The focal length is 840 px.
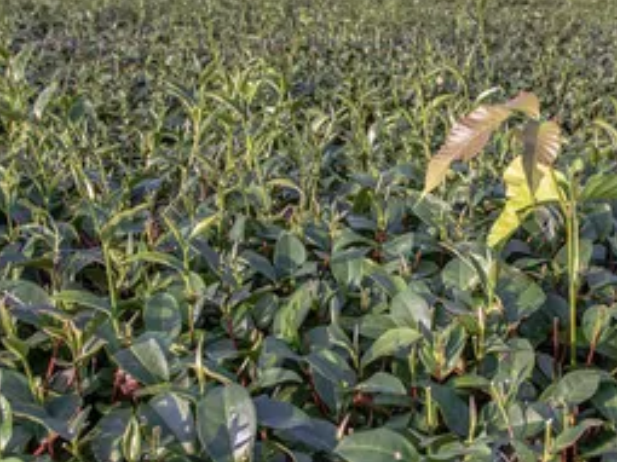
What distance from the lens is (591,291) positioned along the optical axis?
5.44 ft

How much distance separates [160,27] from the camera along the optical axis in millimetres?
7107

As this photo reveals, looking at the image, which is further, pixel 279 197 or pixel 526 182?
pixel 279 197

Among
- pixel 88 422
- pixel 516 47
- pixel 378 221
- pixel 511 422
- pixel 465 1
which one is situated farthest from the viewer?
pixel 465 1

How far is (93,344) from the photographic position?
1.45 meters

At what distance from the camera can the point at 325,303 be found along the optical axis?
1.73 meters

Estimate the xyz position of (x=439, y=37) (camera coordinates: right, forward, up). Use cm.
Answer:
(108, 691, 158)

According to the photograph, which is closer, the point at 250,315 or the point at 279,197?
the point at 250,315

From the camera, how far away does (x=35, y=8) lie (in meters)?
8.09

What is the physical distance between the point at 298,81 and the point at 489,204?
2569 millimetres

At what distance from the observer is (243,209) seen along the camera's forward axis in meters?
2.32

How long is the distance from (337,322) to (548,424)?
20.4 inches

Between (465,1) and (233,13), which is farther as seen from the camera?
(465,1)

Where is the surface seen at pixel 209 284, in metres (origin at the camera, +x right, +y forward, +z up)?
(-0.20, 1.79, -0.11)

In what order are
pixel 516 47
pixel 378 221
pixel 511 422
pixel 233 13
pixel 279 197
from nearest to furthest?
1. pixel 511 422
2. pixel 378 221
3. pixel 279 197
4. pixel 516 47
5. pixel 233 13

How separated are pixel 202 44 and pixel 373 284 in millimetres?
4472

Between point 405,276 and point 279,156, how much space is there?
0.91m

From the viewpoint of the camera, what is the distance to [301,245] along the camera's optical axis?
73.4 inches

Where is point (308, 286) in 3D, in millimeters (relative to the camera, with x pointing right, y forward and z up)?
(2, 1664, -110)

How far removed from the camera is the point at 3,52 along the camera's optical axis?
9.74 feet

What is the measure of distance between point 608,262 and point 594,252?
0.13 metres

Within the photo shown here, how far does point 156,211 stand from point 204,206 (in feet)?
1.11

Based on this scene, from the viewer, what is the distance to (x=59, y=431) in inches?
48.1
